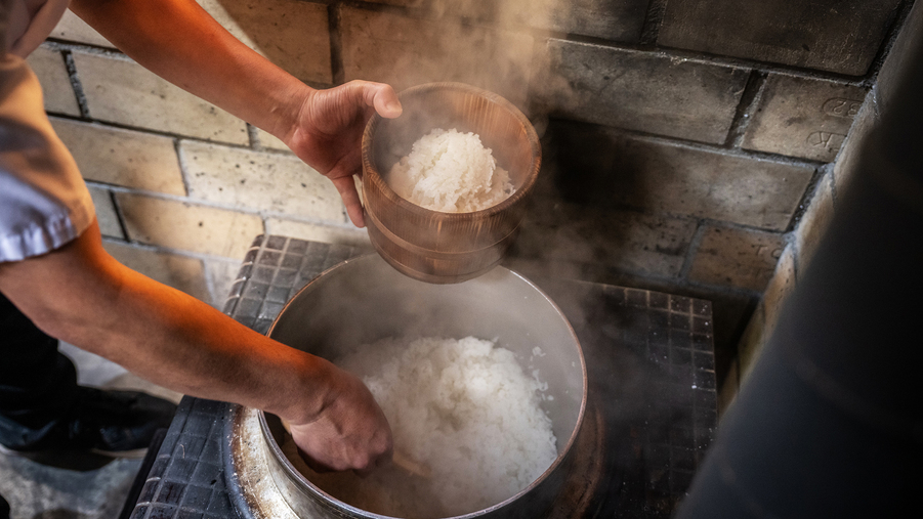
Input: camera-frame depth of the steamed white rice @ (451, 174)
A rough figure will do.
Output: 0.68 m
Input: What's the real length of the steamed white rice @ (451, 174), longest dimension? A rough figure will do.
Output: 0.12 m
